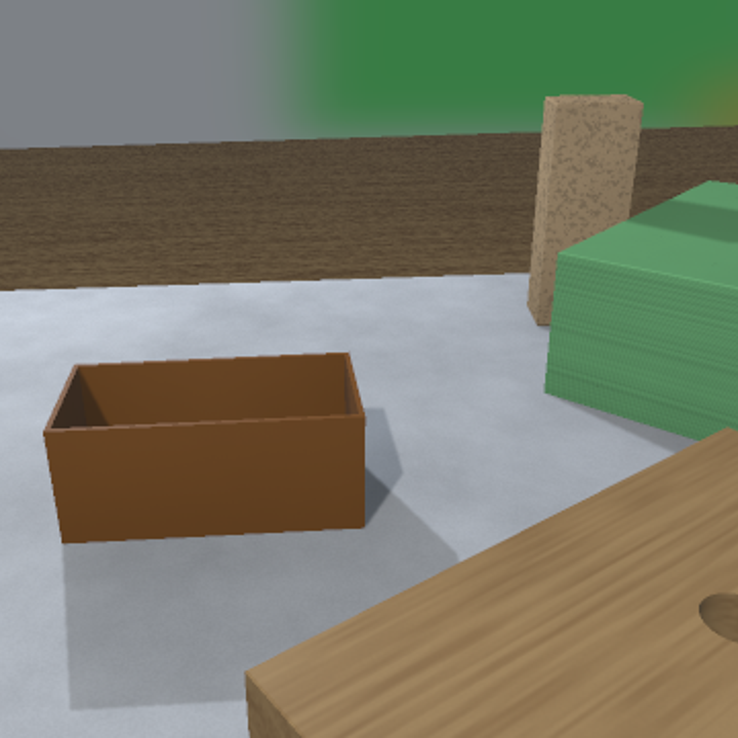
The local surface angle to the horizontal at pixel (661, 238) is 0°.
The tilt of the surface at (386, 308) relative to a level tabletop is 0°.
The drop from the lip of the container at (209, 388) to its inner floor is 1.4 inches.
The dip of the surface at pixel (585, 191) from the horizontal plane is 90°.
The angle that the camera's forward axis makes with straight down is 65°.
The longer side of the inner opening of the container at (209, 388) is 3.4 inches.
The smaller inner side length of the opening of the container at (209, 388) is 1.7 inches.
